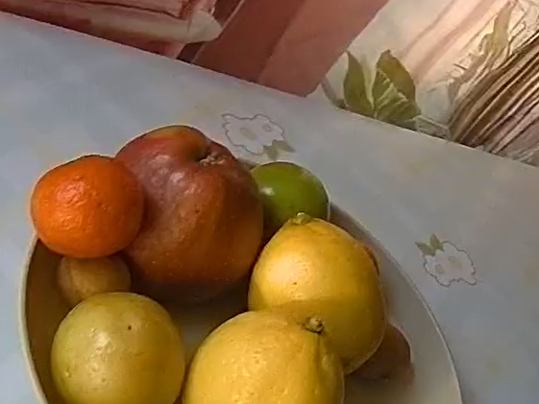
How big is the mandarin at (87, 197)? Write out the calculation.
Actual span ≈ 3.3 cm
Opposite edges: (87, 155), (87, 259)
Apparent span = 259 - 155 = 104 px
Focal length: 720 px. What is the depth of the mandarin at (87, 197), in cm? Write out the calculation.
Distance = focal length · actual span / apparent span = 720 · 3.3 / 104 = 22.8 cm
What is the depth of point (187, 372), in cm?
22.2
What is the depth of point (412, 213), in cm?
41.1
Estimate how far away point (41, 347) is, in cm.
20.6
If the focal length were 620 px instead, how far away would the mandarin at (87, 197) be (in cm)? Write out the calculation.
Distance = focal length · actual span / apparent span = 620 · 3.3 / 104 = 19.7 cm
